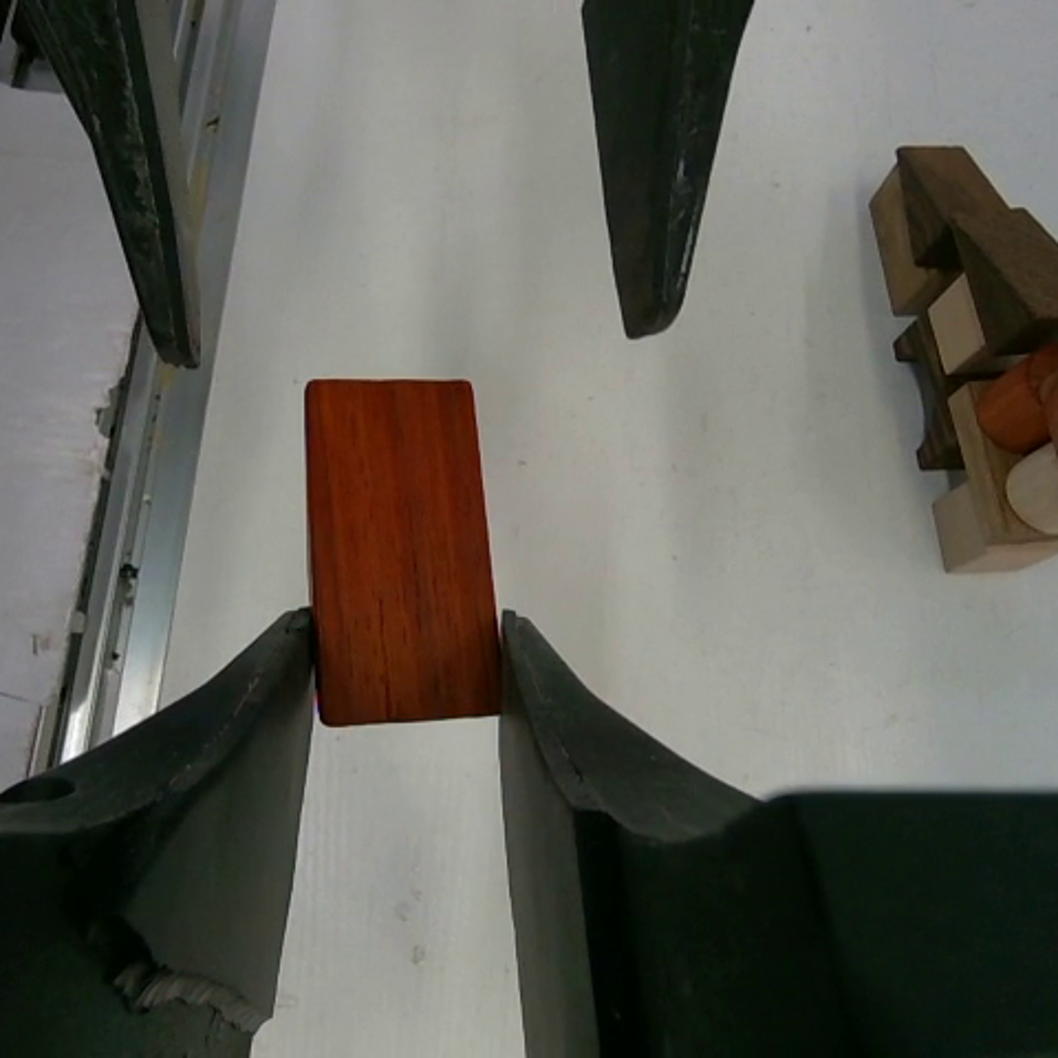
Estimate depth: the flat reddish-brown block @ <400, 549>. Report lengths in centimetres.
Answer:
~14.3 centimetres
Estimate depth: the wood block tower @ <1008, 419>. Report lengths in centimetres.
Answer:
~29.7 centimetres
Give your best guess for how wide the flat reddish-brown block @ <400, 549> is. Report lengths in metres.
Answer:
~0.030 metres
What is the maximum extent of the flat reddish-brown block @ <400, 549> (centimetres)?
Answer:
~5.9 centimetres
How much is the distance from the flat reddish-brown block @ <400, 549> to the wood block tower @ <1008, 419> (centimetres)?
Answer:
~25.9 centimetres
